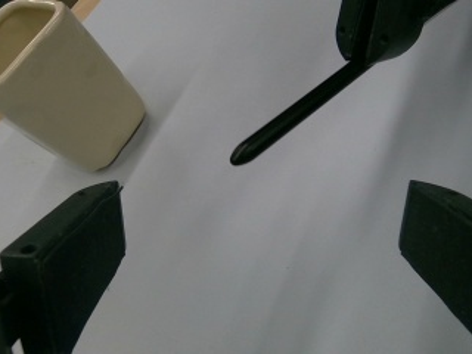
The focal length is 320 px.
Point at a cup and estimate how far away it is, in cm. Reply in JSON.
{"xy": [31, 67], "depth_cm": 19.3}
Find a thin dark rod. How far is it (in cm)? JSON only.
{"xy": [294, 114], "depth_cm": 11.5}
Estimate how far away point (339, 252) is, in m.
0.186
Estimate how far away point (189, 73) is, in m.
0.300
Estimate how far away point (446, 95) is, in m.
0.209
